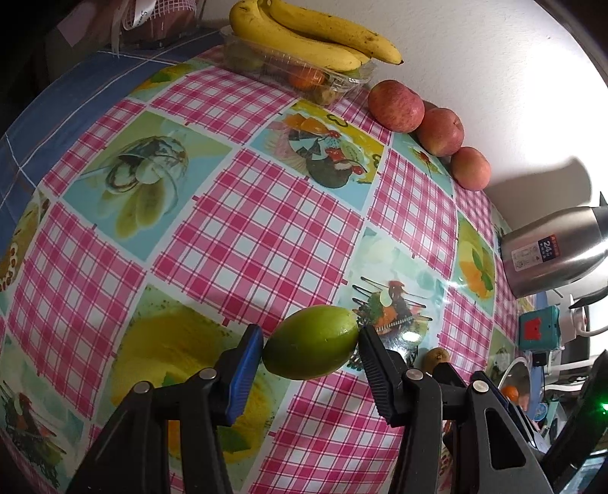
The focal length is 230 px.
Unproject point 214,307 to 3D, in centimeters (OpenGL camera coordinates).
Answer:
(-5.9, -2.5, -13.9)

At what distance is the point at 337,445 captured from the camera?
0.461 feet

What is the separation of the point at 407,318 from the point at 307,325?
0.406ft

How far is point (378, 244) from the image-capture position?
0.651ft

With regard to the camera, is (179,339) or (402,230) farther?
(402,230)

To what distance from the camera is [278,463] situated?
122mm

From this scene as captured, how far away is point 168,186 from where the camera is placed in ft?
0.476

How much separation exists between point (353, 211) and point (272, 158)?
0.084m

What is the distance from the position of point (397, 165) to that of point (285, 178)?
14.4 cm

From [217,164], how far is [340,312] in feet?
0.476

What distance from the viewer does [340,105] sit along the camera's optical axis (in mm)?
244

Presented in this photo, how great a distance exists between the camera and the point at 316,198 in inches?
7.34

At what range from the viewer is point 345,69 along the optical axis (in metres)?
0.188

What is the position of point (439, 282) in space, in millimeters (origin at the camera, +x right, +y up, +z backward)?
(138, -16, -218)

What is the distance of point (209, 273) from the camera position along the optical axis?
14.3 centimetres

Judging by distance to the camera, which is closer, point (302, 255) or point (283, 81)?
point (302, 255)

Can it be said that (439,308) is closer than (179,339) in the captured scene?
No

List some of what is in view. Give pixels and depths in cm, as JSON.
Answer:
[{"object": "tablecloth", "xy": [266, 213], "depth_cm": 16.8}, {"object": "green fruit", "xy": [311, 343], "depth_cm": 10.4}]
